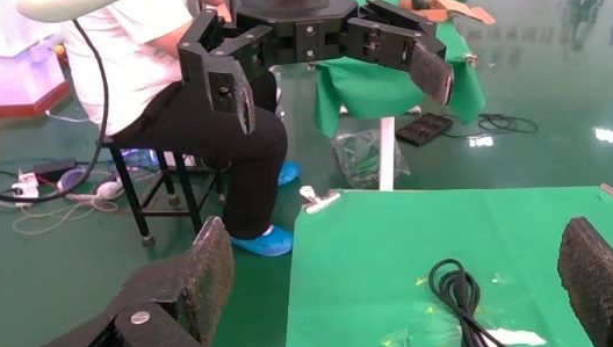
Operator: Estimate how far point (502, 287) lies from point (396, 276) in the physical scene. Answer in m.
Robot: 0.16 m
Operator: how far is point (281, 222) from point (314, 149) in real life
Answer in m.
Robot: 0.59 m
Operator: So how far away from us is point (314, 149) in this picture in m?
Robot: 2.52 m
